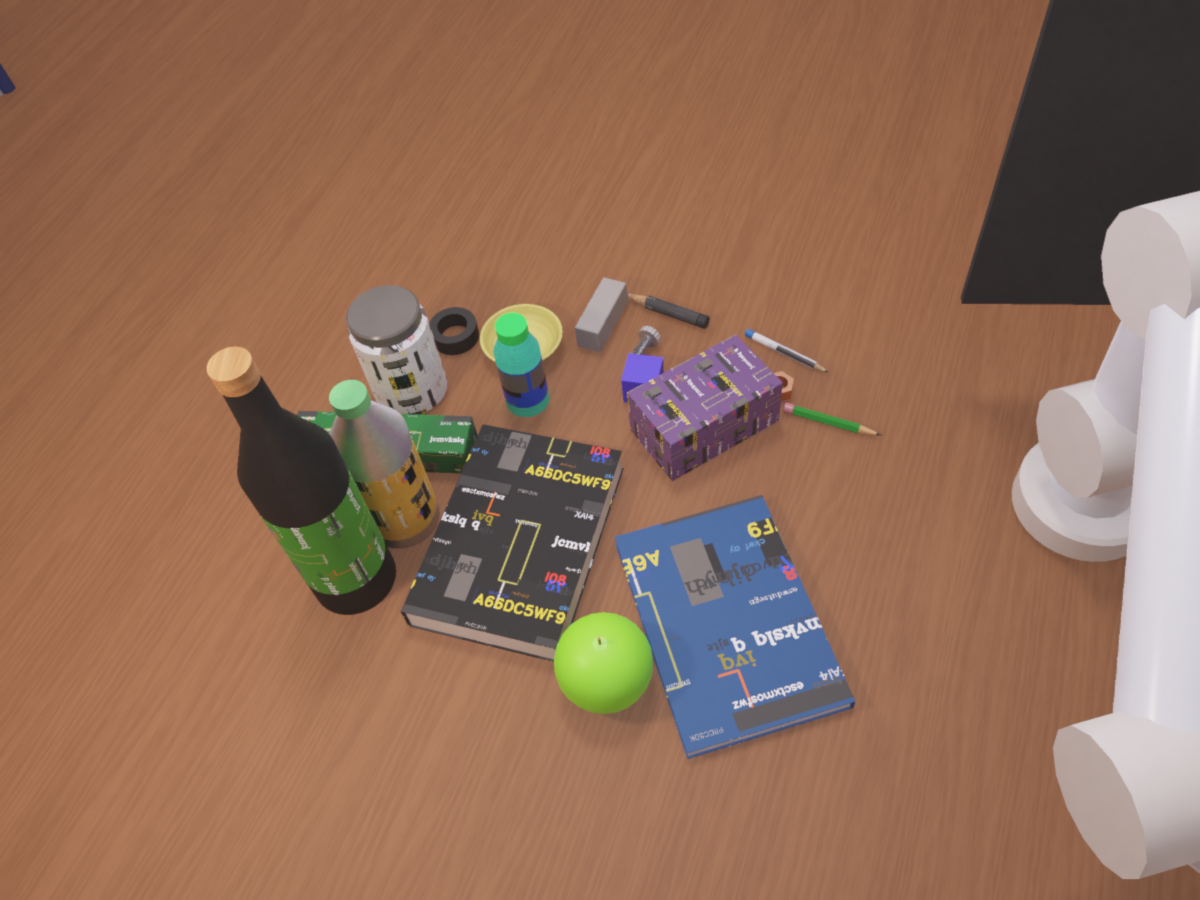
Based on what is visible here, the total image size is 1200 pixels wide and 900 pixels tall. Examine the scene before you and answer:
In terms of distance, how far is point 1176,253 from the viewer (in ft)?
2.042

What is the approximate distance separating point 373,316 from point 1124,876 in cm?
72.6

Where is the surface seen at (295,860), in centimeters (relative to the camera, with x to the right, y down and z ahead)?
(-23.5, 31.6, 77.6)

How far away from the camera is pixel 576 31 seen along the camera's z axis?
1388 mm

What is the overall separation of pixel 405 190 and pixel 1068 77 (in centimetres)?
76.6

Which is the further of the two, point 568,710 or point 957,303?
point 957,303

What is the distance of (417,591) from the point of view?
869 mm

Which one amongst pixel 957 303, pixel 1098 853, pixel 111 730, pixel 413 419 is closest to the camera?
pixel 1098 853

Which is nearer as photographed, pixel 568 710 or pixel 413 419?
pixel 568 710

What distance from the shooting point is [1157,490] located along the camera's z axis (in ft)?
2.022

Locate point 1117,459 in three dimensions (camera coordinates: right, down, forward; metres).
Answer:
(0.391, 0.007, 0.760)

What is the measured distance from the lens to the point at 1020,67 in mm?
1263

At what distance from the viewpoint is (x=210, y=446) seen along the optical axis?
1018mm

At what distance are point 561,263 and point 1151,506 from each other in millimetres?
683

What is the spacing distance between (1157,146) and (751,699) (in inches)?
20.46

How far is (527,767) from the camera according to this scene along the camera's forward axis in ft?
2.634

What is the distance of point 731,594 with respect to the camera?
860 millimetres
